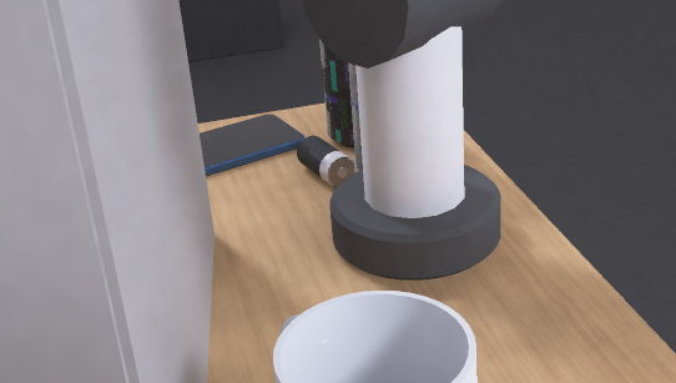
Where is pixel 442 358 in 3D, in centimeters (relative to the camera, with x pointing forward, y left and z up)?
(42.9, -4.6, -7.4)

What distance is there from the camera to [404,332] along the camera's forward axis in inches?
17.15

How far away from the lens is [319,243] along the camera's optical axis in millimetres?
689

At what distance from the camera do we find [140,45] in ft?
1.44

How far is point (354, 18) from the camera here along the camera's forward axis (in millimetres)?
575

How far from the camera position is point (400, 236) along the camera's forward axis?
0.62 meters

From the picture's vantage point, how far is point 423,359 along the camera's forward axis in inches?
17.24

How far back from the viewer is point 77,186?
1.012 ft

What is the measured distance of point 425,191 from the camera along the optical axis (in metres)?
0.63

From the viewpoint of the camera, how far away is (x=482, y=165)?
30.62 inches
